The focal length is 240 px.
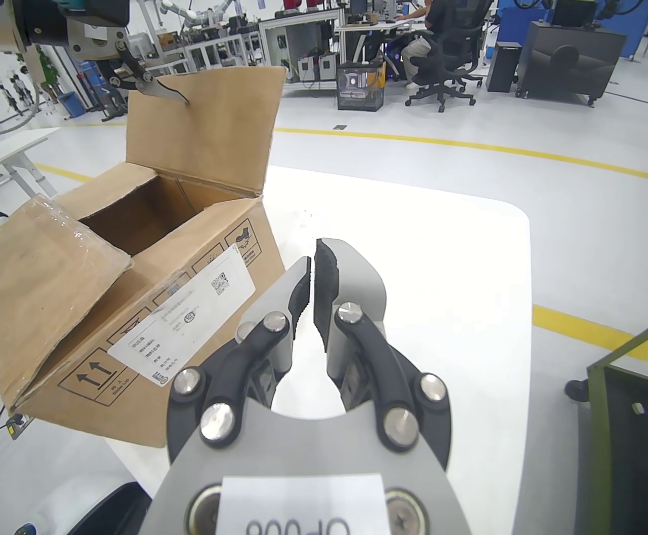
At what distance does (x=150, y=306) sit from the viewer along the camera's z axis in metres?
0.19

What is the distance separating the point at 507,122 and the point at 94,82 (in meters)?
6.53

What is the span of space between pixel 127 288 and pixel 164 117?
0.24m

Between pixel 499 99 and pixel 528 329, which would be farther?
pixel 499 99

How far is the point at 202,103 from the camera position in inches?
10.39

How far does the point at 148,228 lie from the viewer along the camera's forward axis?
418mm

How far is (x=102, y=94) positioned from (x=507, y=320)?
6431 mm

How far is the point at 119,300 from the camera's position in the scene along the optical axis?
0.18 meters

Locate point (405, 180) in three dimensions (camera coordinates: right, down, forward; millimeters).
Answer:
(606, -523, 1598)

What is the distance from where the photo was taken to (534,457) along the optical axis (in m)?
0.61

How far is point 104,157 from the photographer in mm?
2732

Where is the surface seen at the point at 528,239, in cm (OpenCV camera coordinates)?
(33.3, -3.0, 35.8)

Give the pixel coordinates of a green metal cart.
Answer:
(617, 405)

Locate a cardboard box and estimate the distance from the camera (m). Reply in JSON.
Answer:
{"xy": [151, 284], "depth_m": 0.189}

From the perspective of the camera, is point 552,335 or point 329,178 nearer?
point 329,178

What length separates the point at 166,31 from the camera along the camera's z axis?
163.13 inches

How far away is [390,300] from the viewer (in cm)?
32.6

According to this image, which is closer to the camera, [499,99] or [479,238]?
[479,238]

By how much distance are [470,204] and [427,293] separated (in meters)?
0.22
